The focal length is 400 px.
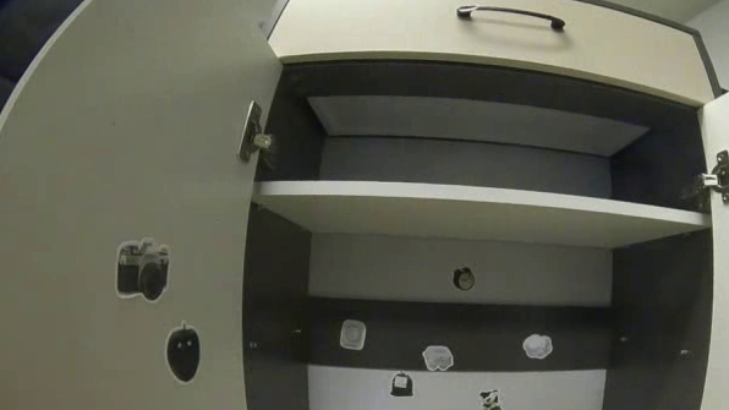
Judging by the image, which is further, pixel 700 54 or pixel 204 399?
pixel 700 54

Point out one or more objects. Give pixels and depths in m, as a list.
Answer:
- dark handle (510, 15): 0.369 m

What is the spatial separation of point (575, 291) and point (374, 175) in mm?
385

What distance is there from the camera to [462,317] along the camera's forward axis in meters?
0.54

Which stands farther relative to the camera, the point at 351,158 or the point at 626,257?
the point at 351,158

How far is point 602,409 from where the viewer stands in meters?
0.46

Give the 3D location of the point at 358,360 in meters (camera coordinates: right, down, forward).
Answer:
(-0.016, 0.263, 0.550)

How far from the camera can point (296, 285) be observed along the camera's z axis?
0.53m

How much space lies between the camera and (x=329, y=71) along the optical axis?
1.356 ft

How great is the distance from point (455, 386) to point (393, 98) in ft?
1.57

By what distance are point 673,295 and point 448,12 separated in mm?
457

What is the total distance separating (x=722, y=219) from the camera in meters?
0.27

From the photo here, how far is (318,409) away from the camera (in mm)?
540

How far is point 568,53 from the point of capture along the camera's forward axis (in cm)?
34.7

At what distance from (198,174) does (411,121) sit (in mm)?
376

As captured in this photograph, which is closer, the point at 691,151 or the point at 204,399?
the point at 204,399

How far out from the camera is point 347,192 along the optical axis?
36.8 centimetres

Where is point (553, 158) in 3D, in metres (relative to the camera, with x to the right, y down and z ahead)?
(0.305, -0.100, 0.594)
